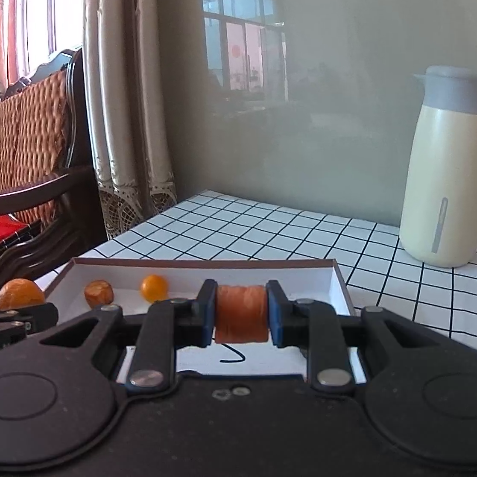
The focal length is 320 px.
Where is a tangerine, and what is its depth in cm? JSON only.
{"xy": [153, 287], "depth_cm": 34.6}
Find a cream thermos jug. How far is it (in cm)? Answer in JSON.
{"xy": [452, 153], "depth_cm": 32.6}
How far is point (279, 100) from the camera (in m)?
0.56
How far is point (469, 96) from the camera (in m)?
0.30
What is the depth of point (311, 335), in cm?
7.4
